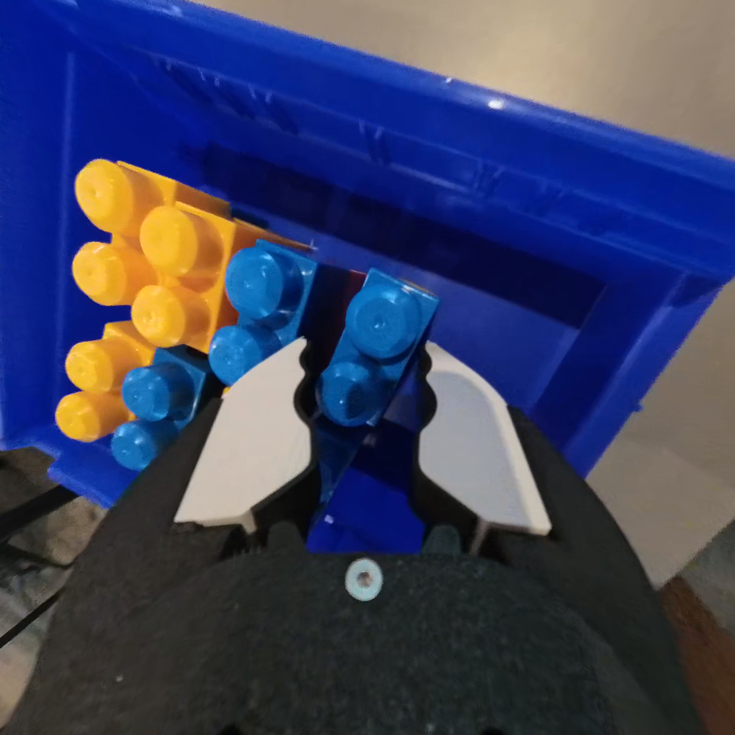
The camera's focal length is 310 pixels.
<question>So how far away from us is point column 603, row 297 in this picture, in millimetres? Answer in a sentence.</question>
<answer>The depth of point column 603, row 297 is 171 millimetres.</answer>
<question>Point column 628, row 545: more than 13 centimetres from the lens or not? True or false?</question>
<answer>False.</answer>
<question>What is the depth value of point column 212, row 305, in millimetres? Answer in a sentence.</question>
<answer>Relative to the camera, point column 212, row 305 sits at a depth of 145 millimetres.</answer>
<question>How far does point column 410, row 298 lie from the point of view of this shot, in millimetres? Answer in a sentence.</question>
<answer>Relative to the camera, point column 410, row 298 sits at a depth of 109 millimetres.</answer>
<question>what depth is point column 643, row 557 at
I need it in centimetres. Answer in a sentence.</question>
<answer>The distance between the lens and point column 643, row 557 is 20.6 centimetres.</answer>
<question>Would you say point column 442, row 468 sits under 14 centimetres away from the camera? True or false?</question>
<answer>True.</answer>
